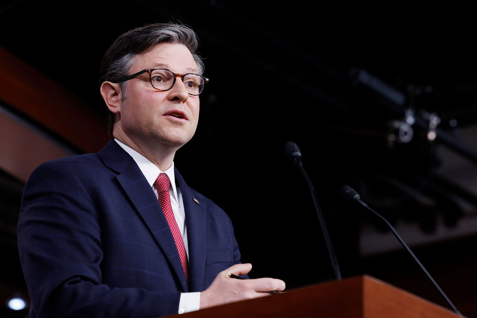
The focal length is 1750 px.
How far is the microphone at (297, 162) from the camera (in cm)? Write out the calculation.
Edge pixels: (288, 141), (341, 276)
Physical size parallel to the image plane ≈ 29.8 cm
Size in the image = √((341 − 288)² + (276 − 141)²) = 145 px
Distance from the camera = focal length × physical size / size in the image = 1750 × 29.8 / 145 = 359.7 cm
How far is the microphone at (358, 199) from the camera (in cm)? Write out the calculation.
Edge pixels: (341, 186), (462, 315)
Physical size parallel to the image plane ≈ 36.2 cm
Size in the image = √((462 − 341)² + (315 − 186)²) = 177 px
Distance from the camera = focal length × physical size / size in the image = 1750 × 36.2 / 177 = 357.9 cm
